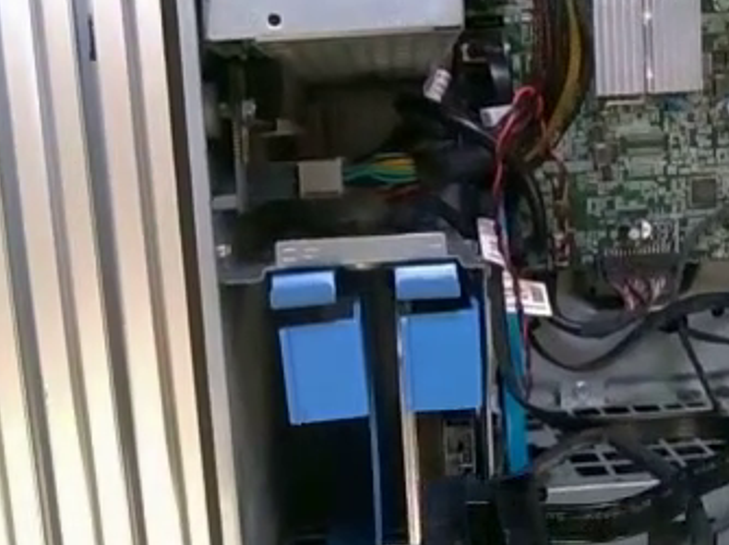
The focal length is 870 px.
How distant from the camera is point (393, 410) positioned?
0.245 metres

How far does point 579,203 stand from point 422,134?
0.078 meters

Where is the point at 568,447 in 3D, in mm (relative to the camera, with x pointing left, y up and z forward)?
(-77, -66, 322)

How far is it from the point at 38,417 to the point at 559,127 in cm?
25.7

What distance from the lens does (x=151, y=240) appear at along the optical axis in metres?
0.378

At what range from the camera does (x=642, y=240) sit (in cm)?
35.6

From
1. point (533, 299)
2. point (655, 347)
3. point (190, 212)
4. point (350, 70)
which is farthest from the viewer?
point (655, 347)

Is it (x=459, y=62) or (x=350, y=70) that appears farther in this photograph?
(x=459, y=62)

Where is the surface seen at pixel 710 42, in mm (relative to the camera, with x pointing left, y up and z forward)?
(-142, 95, 345)

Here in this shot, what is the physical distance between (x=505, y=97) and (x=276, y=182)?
122mm

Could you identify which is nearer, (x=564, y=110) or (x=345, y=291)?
(x=345, y=291)

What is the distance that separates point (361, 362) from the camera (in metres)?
0.227

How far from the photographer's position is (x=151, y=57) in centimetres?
36.7

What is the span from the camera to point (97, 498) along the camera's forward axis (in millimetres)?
392

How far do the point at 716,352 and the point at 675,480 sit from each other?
10.2cm

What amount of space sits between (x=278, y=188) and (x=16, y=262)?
18.9 centimetres

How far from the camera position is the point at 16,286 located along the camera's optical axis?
0.380 m

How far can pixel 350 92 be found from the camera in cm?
34.6

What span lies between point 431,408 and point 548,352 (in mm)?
161

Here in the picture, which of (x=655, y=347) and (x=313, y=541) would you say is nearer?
(x=313, y=541)

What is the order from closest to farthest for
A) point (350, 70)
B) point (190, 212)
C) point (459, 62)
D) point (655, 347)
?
1. point (190, 212)
2. point (350, 70)
3. point (459, 62)
4. point (655, 347)

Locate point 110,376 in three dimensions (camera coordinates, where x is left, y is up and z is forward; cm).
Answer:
(11.1, -4.5, 38.5)

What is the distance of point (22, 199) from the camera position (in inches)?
14.77
